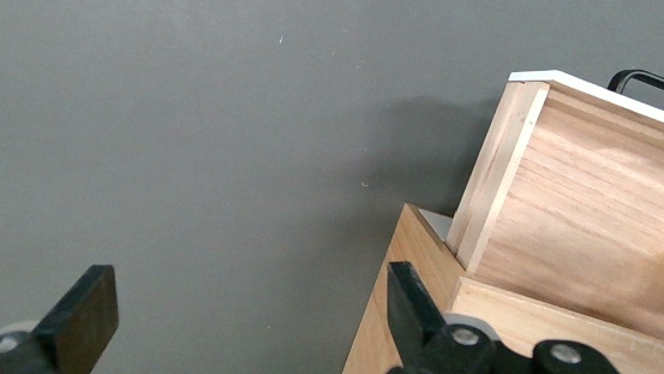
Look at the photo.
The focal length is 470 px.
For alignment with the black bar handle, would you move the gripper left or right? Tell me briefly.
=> Right!
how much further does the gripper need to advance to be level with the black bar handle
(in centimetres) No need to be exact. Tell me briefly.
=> Around 25 cm forward.
